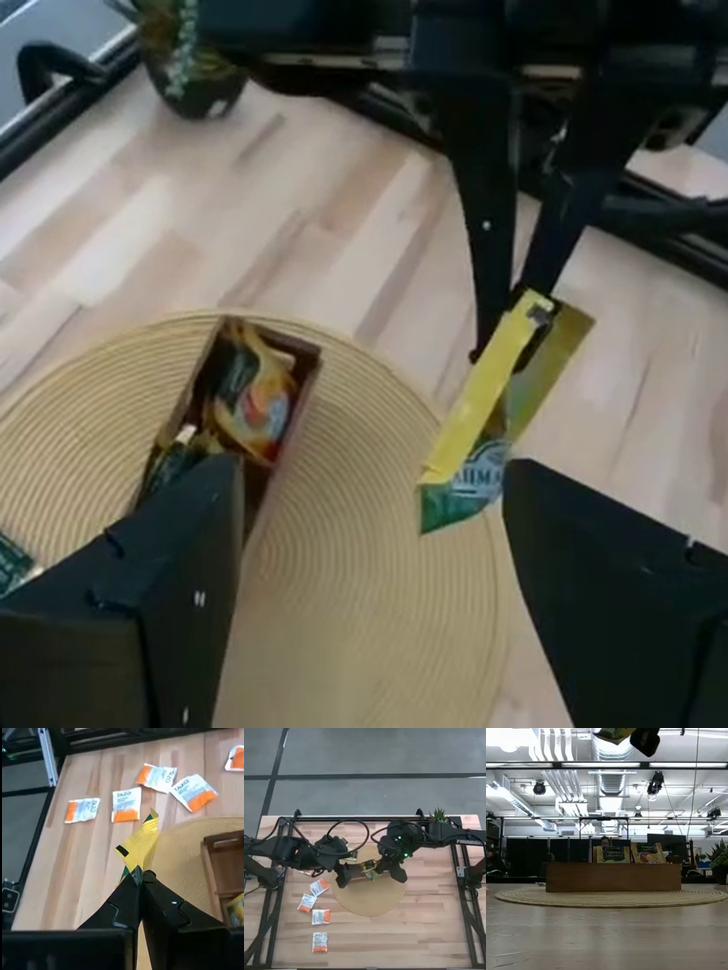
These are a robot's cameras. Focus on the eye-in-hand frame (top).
The depth of the tray at (247, 413) is 39.2 cm.
The distance from the camera to the spot at (500, 552) comes out to 45.1 cm.
Depth-wise, the spot at (603, 229) exceeds the spot at (237, 680) by 25.5 cm.
The Euclidean distance from the spot at (279, 466) to the spot at (603, 229) measures 40.8 cm.
Of the spot at (548, 618) and the spot at (20, 350), the shallower in depth is the spot at (548, 618).
The spot at (279, 466) is at a depth of 40.1 cm.
Relative to the camera, the spot at (36, 209) sits at a depth of 51.5 cm.
The estimated distance from the tray at (247, 413) to the spot at (237, 680) is 15.7 cm.
